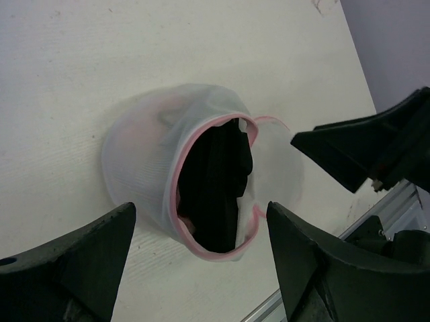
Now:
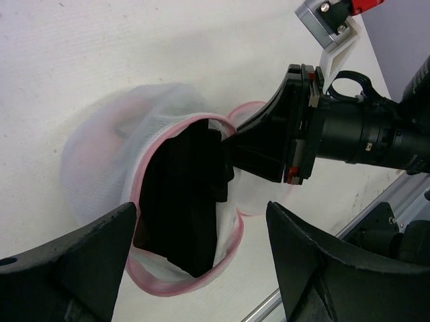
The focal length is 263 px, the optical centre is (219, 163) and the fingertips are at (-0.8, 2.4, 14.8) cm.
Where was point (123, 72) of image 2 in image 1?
[158, 73]
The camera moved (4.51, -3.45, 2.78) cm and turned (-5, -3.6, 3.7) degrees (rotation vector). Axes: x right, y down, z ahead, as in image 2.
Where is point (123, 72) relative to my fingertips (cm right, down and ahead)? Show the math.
Match in image 1: (158, 73)
Lens distortion: small
Without the rotation = (158, 73) rotated by (5, 3.6, -3.7) degrees = (167, 52)
Parallax in x = 167 - 123 = 44 px
Pixels from centre = 167 - 219 = -52 px
Depth = (focal length * move right - pixels from centre * move ahead) / parallax = (263 * 4.51 - (-52) * 2.78) / 44 = (1186.13 - (-144.56)) / 44 = 1330.69 / 44 = 30.2 cm
Right of the camera ~ -11.2 cm
Down from the camera ~ -10.5 cm
Offset = (right, down, depth) - fingertips = (-11.2, -10.5, 30.2) - (-0.8, 2.4, 14.8) = (-10.4, -12.9, 15.4) cm
Between the fingers? no
